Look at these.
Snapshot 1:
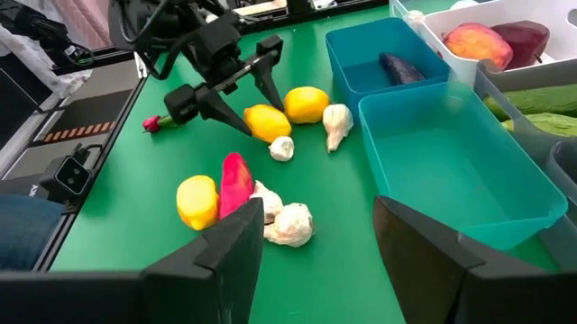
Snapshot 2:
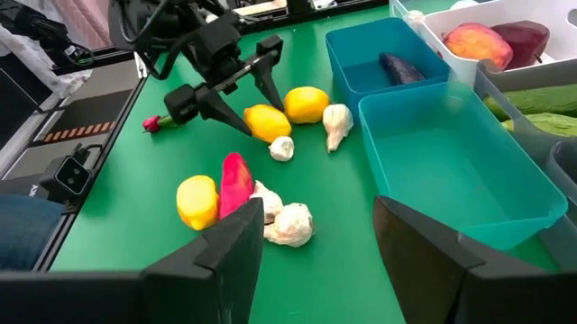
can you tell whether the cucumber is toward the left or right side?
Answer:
Right.
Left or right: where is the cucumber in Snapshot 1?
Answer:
Right.
